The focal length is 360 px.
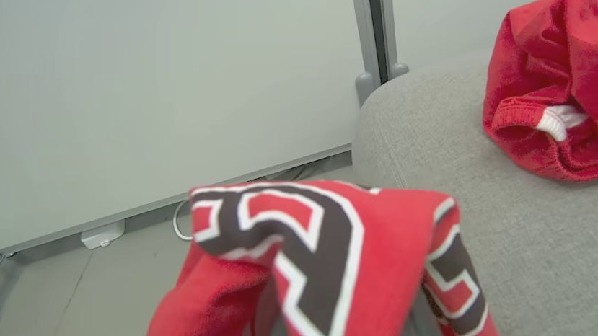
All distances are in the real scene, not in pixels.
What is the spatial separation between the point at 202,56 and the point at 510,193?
61.3cm

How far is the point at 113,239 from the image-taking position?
94.8cm

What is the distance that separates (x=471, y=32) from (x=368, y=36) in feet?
0.744

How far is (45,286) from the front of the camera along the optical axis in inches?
34.80

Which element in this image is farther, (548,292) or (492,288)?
(492,288)

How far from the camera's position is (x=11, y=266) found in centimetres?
98.0

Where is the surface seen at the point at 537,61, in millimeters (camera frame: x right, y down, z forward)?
(174, -80, 238)

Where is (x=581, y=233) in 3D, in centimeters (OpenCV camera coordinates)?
(18.3, 4.2, 19.9)

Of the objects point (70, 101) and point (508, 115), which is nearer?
point (508, 115)

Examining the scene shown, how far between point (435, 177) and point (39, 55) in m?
0.706

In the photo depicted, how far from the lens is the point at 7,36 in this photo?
2.146 ft

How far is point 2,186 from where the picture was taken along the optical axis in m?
0.816

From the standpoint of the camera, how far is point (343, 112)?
2.646ft

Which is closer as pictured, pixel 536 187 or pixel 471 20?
pixel 536 187

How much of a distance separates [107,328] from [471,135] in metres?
0.769

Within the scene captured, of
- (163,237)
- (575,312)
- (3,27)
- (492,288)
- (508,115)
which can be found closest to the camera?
(575,312)

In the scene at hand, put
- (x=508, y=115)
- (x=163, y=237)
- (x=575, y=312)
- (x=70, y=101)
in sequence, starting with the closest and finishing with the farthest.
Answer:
(x=575, y=312) → (x=508, y=115) → (x=70, y=101) → (x=163, y=237)

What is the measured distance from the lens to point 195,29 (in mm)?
679

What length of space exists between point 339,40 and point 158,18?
1.058 feet

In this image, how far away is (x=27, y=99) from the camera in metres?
0.719

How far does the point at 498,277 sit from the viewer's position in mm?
208

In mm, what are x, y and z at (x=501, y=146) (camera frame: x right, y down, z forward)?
(170, -19, 276)

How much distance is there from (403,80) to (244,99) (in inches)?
15.33
